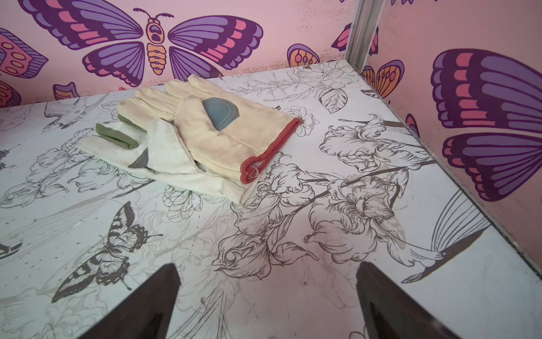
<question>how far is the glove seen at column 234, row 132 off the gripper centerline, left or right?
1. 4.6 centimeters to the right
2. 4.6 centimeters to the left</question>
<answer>2</answer>
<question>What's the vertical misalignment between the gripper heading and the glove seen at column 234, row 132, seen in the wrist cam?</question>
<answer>1.1 centimeters up</answer>
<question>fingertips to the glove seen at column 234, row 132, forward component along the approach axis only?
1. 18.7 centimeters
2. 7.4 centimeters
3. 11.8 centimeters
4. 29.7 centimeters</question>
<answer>1</answer>
